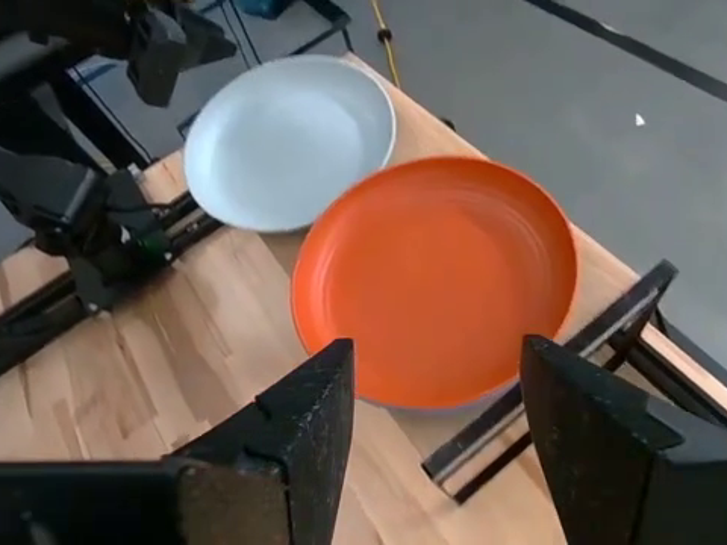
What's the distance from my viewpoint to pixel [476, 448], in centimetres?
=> 29.1 centimetres
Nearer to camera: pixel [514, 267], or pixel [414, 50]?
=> pixel [514, 267]
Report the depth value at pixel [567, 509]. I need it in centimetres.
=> 8.1 centimetres
